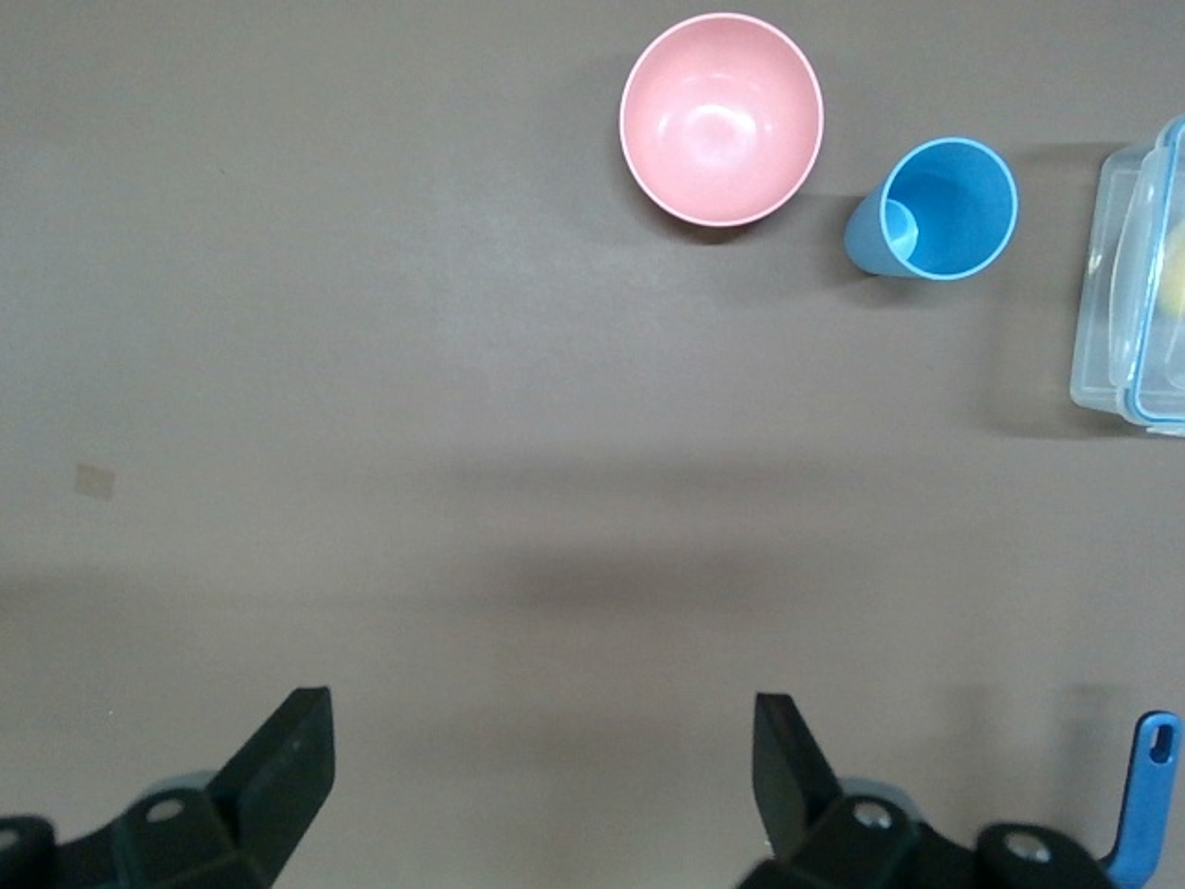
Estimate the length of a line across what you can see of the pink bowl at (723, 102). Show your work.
Real size ~ 13.5 cm
Opposite edges: (621, 119), (823, 119)
Size in the image = 823 - 621 = 202 px
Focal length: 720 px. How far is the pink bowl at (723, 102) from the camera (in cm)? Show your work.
Distance = focal length * real size / size in the image = 720 * 13.5 / 202 = 48.1 cm
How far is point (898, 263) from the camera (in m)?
0.452
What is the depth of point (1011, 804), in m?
0.594
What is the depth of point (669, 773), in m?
0.591
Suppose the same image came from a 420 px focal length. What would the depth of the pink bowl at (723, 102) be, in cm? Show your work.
Distance = focal length * real size / size in the image = 420 * 13.5 / 202 = 28.1 cm
